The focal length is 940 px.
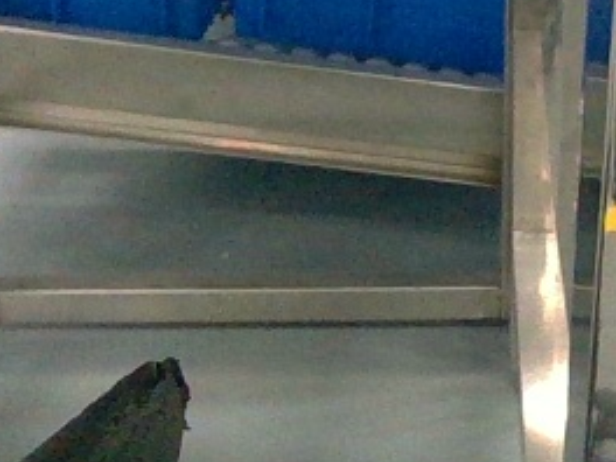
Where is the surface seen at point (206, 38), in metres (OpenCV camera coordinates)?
(-0.095, -0.185, 0.912)

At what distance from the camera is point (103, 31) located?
0.89 metres

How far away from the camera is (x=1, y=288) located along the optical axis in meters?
1.01

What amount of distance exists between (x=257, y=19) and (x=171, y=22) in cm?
8.0

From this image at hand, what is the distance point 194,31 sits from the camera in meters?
0.90

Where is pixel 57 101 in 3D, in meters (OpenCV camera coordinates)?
(-0.229, -0.122, 0.914)

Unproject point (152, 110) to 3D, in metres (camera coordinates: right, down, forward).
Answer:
(-0.142, -0.114, 0.906)

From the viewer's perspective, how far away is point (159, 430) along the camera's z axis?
0.337 feet

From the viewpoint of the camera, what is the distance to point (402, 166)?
0.91 metres

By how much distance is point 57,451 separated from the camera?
0.09 metres

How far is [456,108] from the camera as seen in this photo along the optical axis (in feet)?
2.82

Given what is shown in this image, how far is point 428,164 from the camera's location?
901 millimetres

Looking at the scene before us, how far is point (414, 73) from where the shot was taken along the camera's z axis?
2.851ft
